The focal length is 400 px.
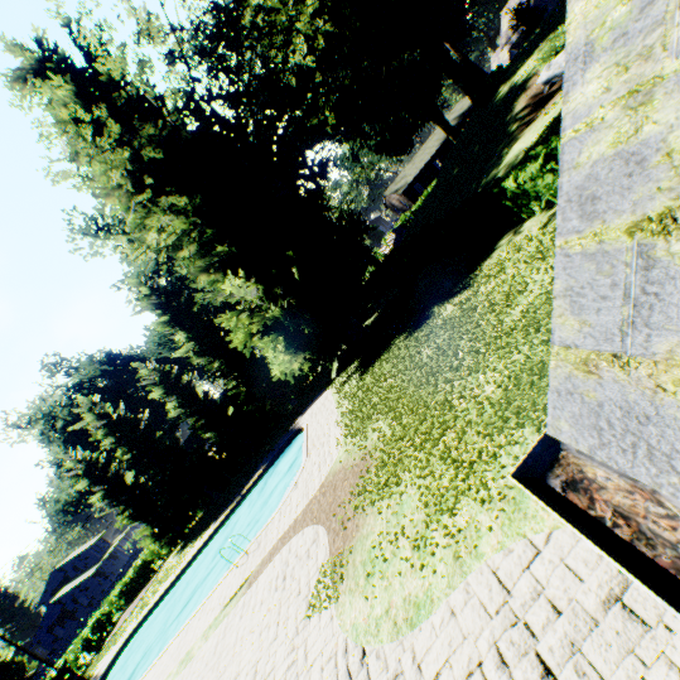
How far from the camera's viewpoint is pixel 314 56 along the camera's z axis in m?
40.1

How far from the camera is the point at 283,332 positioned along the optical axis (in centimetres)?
2310

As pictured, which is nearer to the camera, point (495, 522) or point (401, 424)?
point (495, 522)

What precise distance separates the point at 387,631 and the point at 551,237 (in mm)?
11083

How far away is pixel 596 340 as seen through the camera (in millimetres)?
1083

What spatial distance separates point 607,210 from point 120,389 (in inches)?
2246

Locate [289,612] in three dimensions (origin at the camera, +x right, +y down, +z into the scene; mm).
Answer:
(-1239, 6754, 9919)

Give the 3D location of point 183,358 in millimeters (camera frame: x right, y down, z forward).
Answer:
(-21791, 2706, 57171)

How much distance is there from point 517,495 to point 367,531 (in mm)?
4366

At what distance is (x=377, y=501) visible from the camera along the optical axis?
9.85 meters

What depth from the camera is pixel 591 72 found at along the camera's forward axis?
1111mm

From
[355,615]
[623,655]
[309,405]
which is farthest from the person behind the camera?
[309,405]

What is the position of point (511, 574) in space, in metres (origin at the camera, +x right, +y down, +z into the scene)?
(2.31, 3.16, 5.30)

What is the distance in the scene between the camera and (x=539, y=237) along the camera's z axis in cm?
1290

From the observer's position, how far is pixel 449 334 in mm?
13690

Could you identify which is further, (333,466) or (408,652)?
(333,466)

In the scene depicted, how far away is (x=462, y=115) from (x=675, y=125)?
75694 mm

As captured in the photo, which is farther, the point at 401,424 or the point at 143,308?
the point at 143,308

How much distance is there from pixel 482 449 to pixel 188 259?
2140 cm

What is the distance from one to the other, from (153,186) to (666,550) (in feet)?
80.9

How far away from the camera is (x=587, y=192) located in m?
1.12

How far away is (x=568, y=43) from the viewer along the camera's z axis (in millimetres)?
1209

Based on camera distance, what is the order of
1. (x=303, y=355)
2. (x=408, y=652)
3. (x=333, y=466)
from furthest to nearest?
(x=303, y=355), (x=333, y=466), (x=408, y=652)
